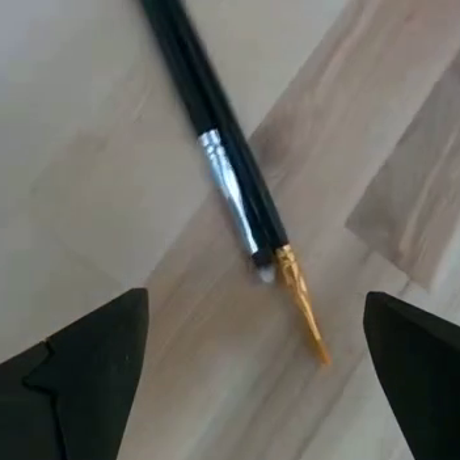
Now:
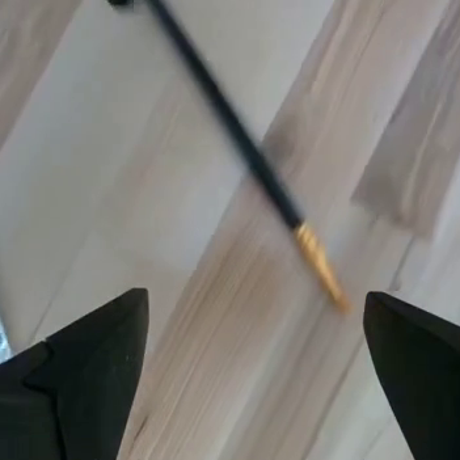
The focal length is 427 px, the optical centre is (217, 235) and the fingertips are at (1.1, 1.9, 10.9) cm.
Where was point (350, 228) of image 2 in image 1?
[339, 259]
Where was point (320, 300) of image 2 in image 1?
[294, 340]
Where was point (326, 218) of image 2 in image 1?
[314, 243]
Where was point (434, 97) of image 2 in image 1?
[450, 123]
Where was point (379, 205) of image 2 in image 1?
[375, 237]
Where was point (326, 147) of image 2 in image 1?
[325, 158]
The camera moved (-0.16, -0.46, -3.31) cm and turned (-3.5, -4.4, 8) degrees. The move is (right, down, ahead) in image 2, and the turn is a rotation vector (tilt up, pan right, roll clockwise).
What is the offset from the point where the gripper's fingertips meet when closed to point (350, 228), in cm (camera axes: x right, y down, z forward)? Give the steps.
Same point in image 1: (339, 259)
Lens distortion: small
With the camera's turn undone = (339, 259) rotated by (3.5, 4.4, -8) degrees = (376, 213)
Shift in x = 376 − 350 = 26 px
Pixels from centre = 376 − 217 = 159 px
Depth = (focal length × move right − pixels from centre × move ahead) / shift = (427 × (-0.16) − 159 × (-3.31)) / 26 = (-68.32 − (-526.29)) / 26 = 457.97 / 26 = 17.6 cm
Right of the camera = (x − centre x) × depth / focal length = (350 − 217) × 17.6 / 427 = 5.5 cm
Down from the camera = (y − centre y) × depth / focal length = (228 − 235) × 17.6 / 427 = -0.3 cm
From the fingertips = (right, down, depth) − fingertips = (5.5, -0.3, 17.6) − (1.1, 1.9, 10.9) = (4.4, -2.2, 6.7) cm
If I closed now, would that point be between the fingertips? no
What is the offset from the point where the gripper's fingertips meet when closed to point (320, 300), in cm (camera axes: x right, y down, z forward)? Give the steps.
Same point in image 1: (294, 340)
Lens distortion: small
With the camera's turn undone = (294, 340) rotated by (3.5, 4.4, -8) degrees = (339, 300)
Shift in x = 339 − 320 = 19 px
Pixels from centre = 339 − 217 = 122 px
Depth = (focal length × move right − pixels from centre × move ahead) / shift = (427 × (-0.16) − 122 × (-3.31)) / 19 = (-68.32 − (-403.82)) / 19 = 335.5 / 19 = 17.7 cm
Right of the camera = (x − centre x) × depth / focal length = (320 − 217) × 17.7 / 427 = 4.3 cm
Down from the camera = (y − centre y) × depth / focal length = (300 − 235) × 17.7 / 427 = 2.7 cm
From the fingertips = (right, down, depth) − fingertips = (4.3, 2.7, 17.7) − (1.1, 1.9, 10.9) = (3.2, 0.8, 6.8) cm
If I closed now, would that point be between the fingertips? no
